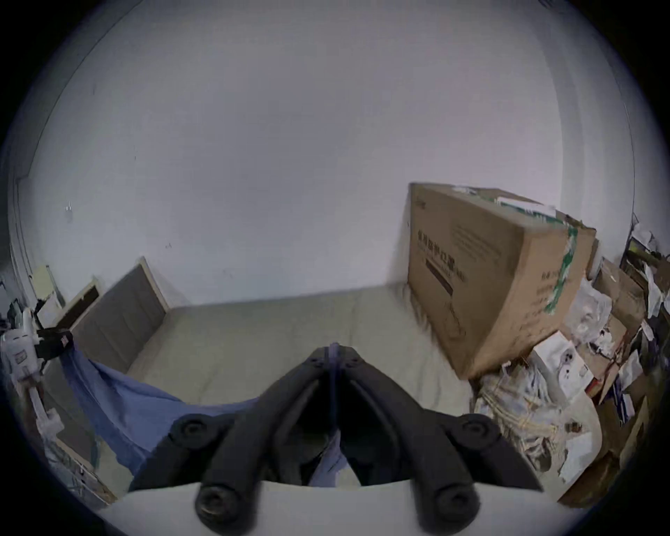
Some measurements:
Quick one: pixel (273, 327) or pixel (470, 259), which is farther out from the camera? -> Pixel (273, 327)
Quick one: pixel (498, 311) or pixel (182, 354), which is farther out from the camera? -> Pixel (182, 354)
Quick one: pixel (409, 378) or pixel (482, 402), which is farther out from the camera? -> Pixel (409, 378)
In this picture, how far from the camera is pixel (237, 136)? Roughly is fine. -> 64cm
